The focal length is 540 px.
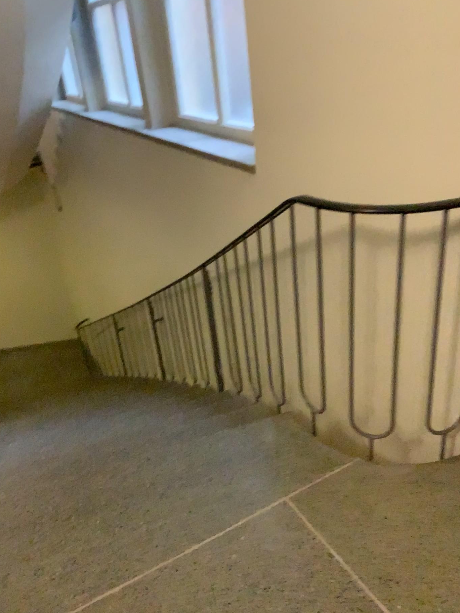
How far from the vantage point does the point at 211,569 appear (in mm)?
1570

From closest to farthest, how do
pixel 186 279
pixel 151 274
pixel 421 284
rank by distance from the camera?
pixel 421 284 < pixel 186 279 < pixel 151 274

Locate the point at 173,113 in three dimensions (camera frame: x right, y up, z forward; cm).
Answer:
(-40, 137, 382)

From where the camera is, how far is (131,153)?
4.25 m

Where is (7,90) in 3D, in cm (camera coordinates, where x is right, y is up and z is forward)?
(-175, 170, 421)

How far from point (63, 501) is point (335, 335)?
1272 mm

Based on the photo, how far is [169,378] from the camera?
4.53m

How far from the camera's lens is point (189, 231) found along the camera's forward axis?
143 inches

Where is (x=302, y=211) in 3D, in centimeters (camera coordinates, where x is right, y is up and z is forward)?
(30, 39, 224)

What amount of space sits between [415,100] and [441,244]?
45 centimetres

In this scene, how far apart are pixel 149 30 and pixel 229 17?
1.52 metres

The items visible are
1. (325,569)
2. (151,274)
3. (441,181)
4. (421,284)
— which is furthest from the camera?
(151,274)

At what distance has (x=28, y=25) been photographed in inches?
143

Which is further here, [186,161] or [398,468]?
[186,161]

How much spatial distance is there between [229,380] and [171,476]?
5.53ft

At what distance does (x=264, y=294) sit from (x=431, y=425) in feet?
3.81

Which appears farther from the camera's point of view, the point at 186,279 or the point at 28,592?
the point at 186,279

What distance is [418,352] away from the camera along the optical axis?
6.46 ft

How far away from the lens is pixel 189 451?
82.2 inches

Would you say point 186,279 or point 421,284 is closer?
point 421,284

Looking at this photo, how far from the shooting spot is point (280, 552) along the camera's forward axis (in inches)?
63.2

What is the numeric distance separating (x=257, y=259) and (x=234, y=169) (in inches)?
29.1

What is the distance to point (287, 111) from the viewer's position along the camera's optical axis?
7.41 ft
